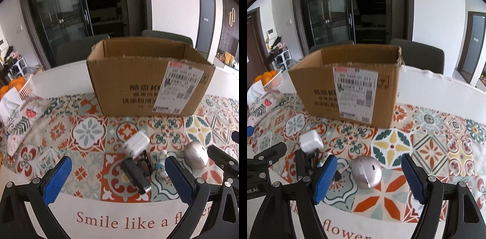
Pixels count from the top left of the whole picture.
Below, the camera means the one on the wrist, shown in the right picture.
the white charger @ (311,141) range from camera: 20.0 cm
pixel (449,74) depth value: 110.9 cm
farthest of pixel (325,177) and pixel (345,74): Pixel (345,74)
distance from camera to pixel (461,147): 20.6 cm
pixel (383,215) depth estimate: 14.0 cm
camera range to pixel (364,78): 16.6 cm
